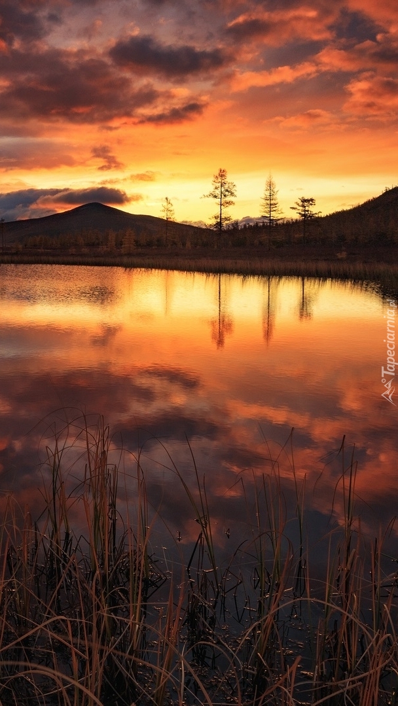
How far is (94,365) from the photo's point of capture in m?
10.9

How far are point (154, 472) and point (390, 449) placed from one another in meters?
2.87

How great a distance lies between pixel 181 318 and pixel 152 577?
14663 mm

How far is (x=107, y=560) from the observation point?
3467 mm

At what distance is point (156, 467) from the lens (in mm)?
5805

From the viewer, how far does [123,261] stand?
4953cm

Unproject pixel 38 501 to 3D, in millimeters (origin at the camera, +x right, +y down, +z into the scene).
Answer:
(-1455, 1342, 5020)

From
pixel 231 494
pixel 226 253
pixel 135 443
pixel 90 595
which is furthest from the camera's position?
pixel 226 253

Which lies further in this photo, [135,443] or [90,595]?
[135,443]

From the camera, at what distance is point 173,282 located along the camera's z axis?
1293 inches

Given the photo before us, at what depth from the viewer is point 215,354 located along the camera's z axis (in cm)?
1244

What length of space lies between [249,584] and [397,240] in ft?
189

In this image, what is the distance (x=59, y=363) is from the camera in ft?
36.1

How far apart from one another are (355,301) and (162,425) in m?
17.1

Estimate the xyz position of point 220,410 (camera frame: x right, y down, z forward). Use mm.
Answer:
(321, 839, 8117)

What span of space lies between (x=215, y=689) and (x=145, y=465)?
2999 mm

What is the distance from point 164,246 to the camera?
259ft

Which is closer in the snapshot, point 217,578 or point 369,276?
point 217,578

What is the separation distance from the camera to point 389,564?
4023mm

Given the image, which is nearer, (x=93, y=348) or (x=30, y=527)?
(x=30, y=527)

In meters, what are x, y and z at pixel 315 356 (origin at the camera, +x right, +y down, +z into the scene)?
(2.58, 0.08, 12.29)

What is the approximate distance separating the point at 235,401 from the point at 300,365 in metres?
3.14

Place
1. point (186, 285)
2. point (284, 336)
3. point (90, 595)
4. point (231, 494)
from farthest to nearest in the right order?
point (186, 285)
point (284, 336)
point (231, 494)
point (90, 595)
